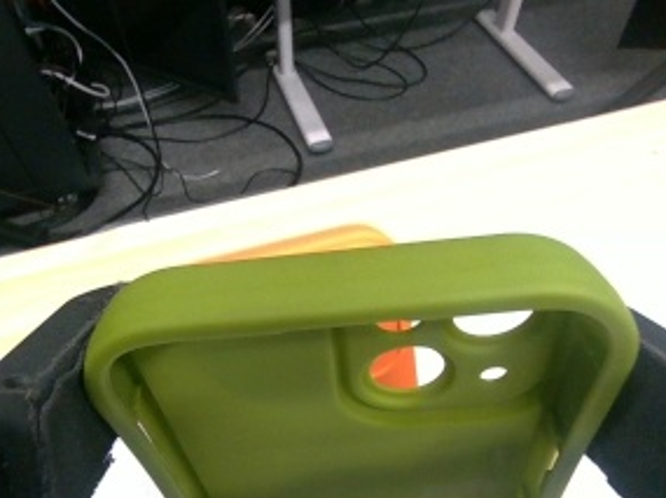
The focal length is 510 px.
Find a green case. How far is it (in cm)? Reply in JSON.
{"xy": [314, 464], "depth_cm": 9.2}
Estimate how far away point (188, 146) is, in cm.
147.1
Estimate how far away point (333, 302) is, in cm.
6.3
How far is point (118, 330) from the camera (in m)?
0.067
